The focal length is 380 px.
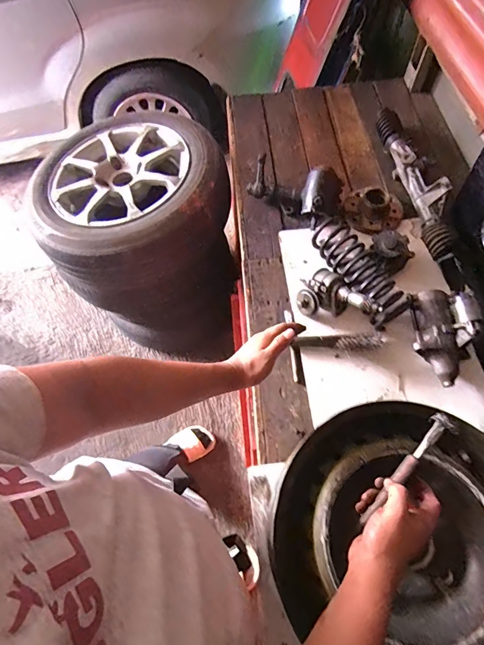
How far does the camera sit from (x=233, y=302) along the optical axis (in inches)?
39.05

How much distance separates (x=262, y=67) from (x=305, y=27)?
365 millimetres

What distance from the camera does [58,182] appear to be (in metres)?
1.066

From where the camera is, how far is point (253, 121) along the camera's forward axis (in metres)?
1.104

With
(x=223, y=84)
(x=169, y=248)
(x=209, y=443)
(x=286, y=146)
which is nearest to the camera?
(x=169, y=248)

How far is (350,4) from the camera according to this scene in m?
1.071

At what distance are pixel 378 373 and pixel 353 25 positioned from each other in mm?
1028

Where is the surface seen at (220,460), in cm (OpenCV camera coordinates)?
(-7.5, 48.4, 131.9)

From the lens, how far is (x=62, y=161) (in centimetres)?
107.7

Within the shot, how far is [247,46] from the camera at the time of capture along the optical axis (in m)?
1.590

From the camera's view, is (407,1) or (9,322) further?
(9,322)

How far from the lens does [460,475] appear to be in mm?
541

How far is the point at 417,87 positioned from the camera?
111.9cm

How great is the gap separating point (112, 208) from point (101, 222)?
0.162ft

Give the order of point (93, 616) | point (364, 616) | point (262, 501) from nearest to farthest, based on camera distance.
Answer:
point (93, 616) → point (364, 616) → point (262, 501)

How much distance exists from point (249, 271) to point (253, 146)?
0.432m

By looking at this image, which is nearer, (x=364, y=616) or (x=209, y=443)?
(x=364, y=616)

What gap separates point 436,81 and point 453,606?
125.6cm

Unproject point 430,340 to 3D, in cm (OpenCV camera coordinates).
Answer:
(36.5, 3.5, 72.7)

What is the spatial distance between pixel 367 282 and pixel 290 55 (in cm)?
111.1

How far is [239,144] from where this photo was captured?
3.601 feet

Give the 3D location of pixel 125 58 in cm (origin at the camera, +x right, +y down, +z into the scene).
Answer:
(-48.7, -110.3, 156.6)
